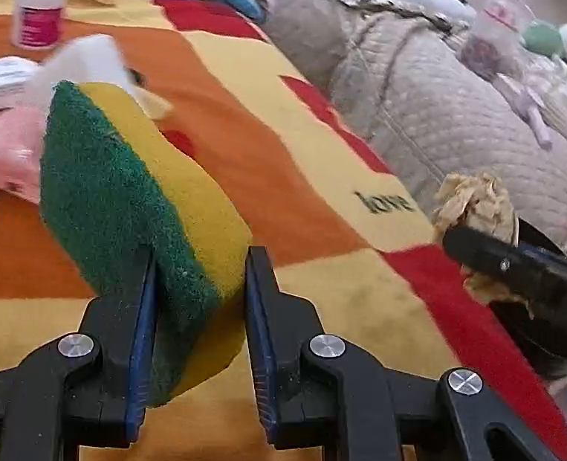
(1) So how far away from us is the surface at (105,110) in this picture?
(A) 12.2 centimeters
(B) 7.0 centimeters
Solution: (A)
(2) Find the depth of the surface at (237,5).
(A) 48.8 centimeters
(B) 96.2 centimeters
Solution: (B)
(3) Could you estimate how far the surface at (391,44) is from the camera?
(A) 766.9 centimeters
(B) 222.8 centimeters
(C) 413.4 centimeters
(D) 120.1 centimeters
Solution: (D)
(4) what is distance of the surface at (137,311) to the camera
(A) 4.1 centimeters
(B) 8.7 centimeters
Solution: (B)
